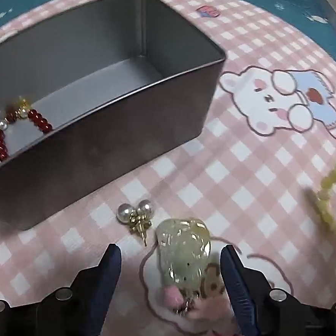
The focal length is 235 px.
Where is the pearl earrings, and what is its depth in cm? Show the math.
Pixel: (138, 214)
Endpoints: (129, 229), (152, 204)
Span in the image = √((152 − 129)² + (229 − 204)²) = 34 px
True span ≈ 2.0 cm
Distance = focal length × true span ÷ span in the image = 235 × 2.0 ÷ 34 = 13.8 cm
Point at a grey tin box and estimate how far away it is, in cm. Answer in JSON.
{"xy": [79, 105], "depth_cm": 15.5}
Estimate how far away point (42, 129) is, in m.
0.14
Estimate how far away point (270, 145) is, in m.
0.16
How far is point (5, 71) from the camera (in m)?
0.11
